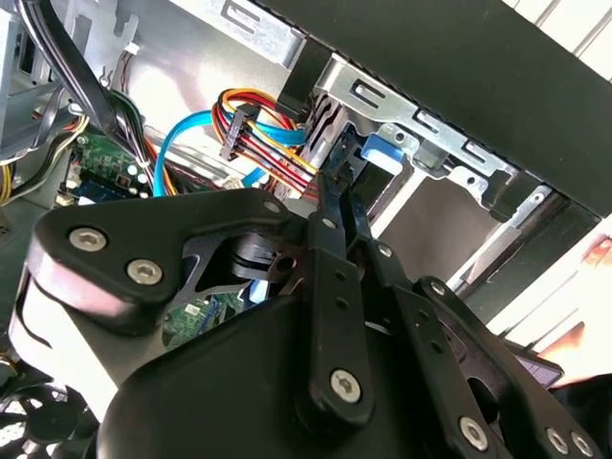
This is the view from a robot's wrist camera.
Prompt: Out of the spot at (99, 331) and the spot at (76, 86), which is closer in?
Response: Looks like the spot at (99, 331).

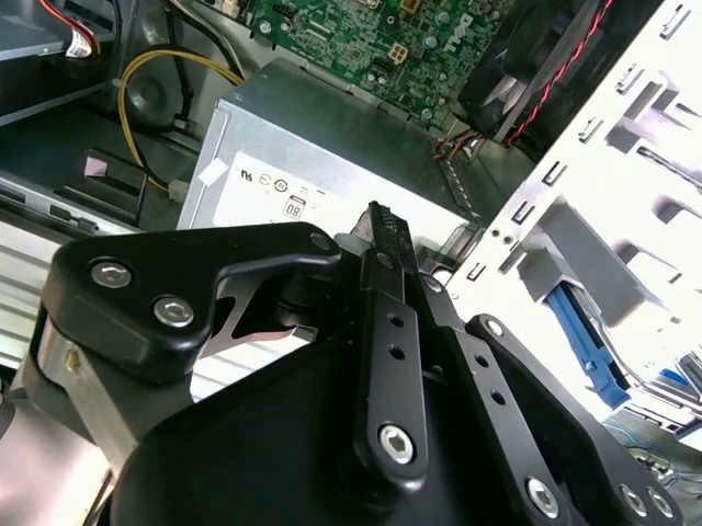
Prompt: Out of the spot at (381, 100) and the spot at (109, 219), which is closer in?
Response: Looks like the spot at (109, 219).

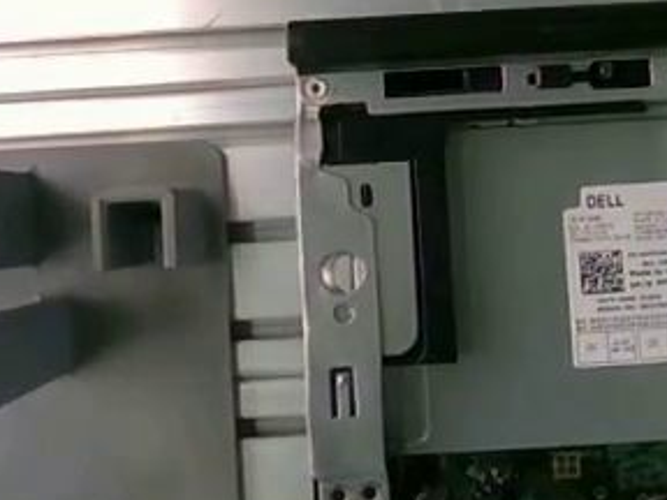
Prompt: Out of the spot at (154, 130) and the spot at (380, 228), which is closer in?
Response: Looks like the spot at (380, 228).

